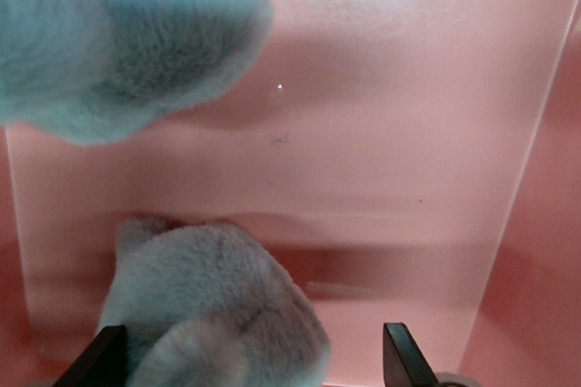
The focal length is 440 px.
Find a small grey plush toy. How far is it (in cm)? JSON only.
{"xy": [228, 341], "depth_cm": 13.1}
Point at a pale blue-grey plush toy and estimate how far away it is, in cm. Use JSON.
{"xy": [85, 21], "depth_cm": 8.5}
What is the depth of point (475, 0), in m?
0.157
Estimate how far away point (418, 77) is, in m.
0.167
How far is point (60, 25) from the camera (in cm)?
8.0
